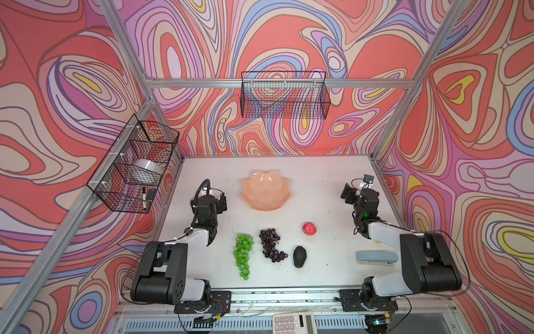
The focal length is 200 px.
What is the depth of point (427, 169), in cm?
86.0
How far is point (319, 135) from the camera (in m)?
1.187
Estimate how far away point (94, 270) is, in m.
0.649
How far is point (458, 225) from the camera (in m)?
0.717
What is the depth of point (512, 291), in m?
0.562
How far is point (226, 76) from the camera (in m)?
0.928
